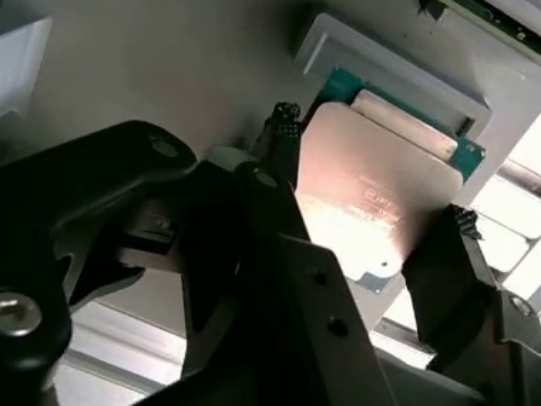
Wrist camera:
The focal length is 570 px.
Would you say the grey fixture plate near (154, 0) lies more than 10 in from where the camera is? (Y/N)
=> N
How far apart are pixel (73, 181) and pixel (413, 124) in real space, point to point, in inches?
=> Roughly 3.2 in
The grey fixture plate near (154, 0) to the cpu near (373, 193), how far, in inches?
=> Roughly 3.3 in
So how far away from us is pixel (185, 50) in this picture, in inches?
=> Roughly 6.8 in
